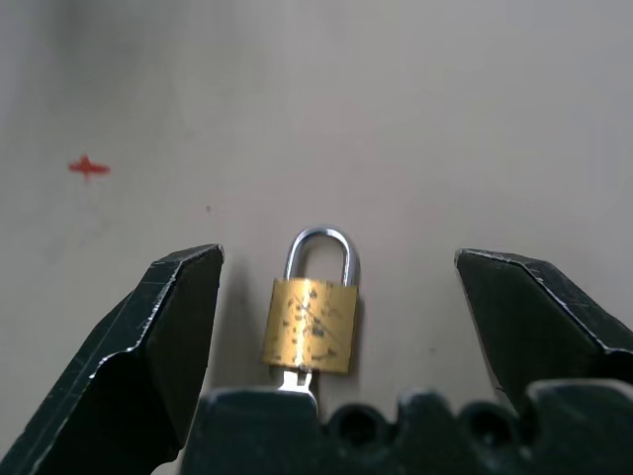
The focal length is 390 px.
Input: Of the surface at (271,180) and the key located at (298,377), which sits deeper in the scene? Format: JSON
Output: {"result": "surface at (271,180)"}
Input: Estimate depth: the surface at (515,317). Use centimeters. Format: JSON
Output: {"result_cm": 7.5}
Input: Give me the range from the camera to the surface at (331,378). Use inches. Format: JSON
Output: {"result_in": 4.0}
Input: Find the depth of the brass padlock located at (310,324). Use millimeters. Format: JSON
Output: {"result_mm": 97}
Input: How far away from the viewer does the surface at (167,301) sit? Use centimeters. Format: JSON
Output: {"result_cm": 6.6}
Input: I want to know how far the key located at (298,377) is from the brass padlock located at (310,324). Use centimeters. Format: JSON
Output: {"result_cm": 1.5}
